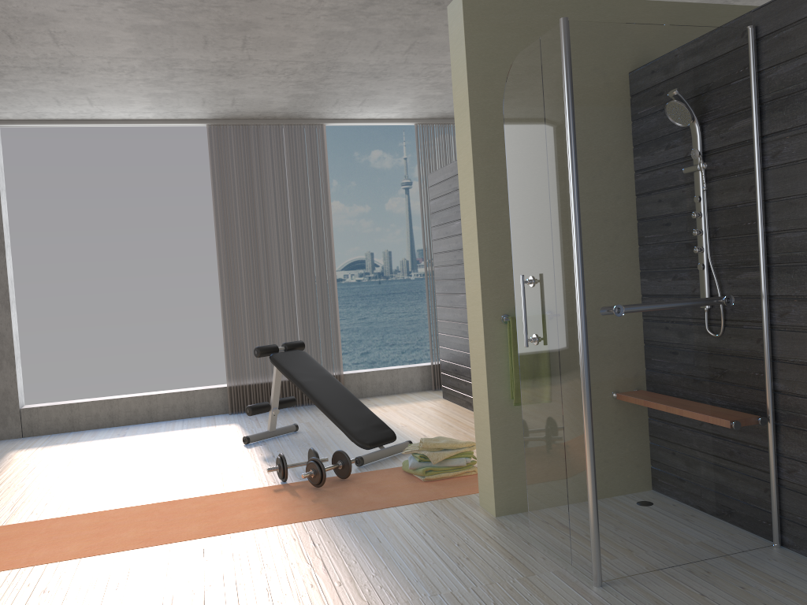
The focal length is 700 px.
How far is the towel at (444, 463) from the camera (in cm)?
424.1
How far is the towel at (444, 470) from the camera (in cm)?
422.0
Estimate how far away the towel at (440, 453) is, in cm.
425.6
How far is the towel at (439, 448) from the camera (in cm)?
423.0
